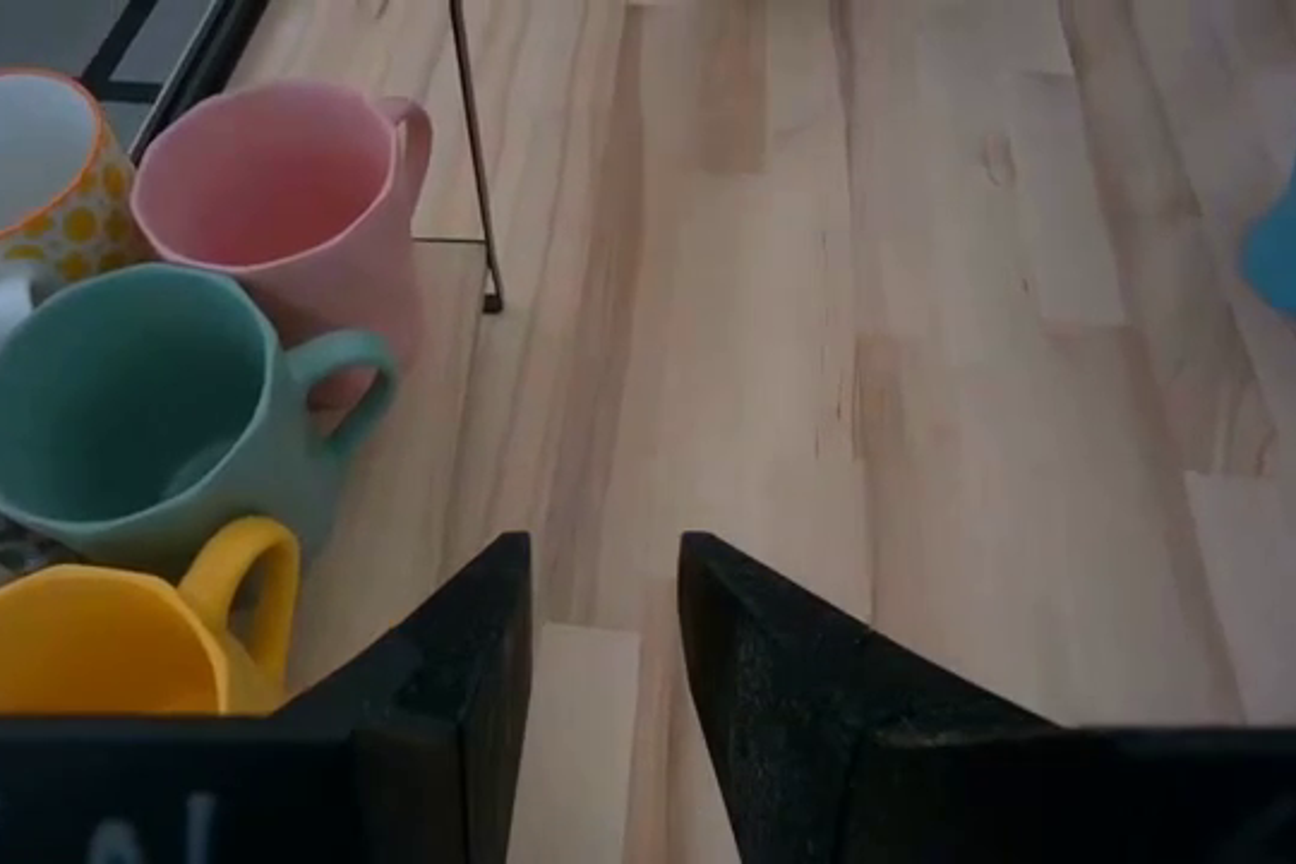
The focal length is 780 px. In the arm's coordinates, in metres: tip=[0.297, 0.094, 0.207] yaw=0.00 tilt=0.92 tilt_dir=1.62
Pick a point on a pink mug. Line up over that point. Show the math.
Pink mug: pixel (267, 205)
Spot straight below the gripper: (619, 797)
Error right in the image ≈ -0.121 m
Error up in the image ≈ 0.186 m
Image right, in the arm's axes = (cos(yaw), sin(yaw)) = (cos(0.00), sin(0.00)) = (1.000, 0.000)
Image up, in the arm's axes = (-sin(yaw), cos(yaw)) = (0.000, 1.000)
Move = error right × image right + error up × image up = -0.121 × (1.000, 0.000) + 0.186 × (0.000, 1.000) = (-0.121, 0.186) m
Target = tip + move = (0.297, 0.094) + (-0.121, 0.186) = (0.176, 0.280) m
Length of the move = √((-0.121)² + 0.186²) = 0.222 m
Lined up to begin with (within 0.02 m)? 0.222 ≥ 0.02, so no
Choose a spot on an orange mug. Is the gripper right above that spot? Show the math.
Orange mug: pixel (90, 649)
Spot straight below the gripper: (619, 797)
Error right in the image ≈ -0.144 m
Error up in the image ≈ 0.022 m
Image right, in the arm's axes = (cos(yaw), sin(yaw)) = (cos(0.00), sin(0.00)) = (1.000, 0.000)
Image up, in the arm's axes = (-sin(yaw), cos(yaw)) = (0.000, 1.000)
Move = error right × image right + error up × image up = -0.144 × (1.000, 0.000) + 0.022 × (0.000, 1.000) = (-0.144, 0.022) m
Target = tip + move = (0.297, 0.094) + (-0.144, 0.022) = (0.153, 0.116) m
Length of the move = √((-0.144)² + 0.022²) = 0.146 m
Lined up (within 0.02 m)? 0.146 ≥ 0.02, so no
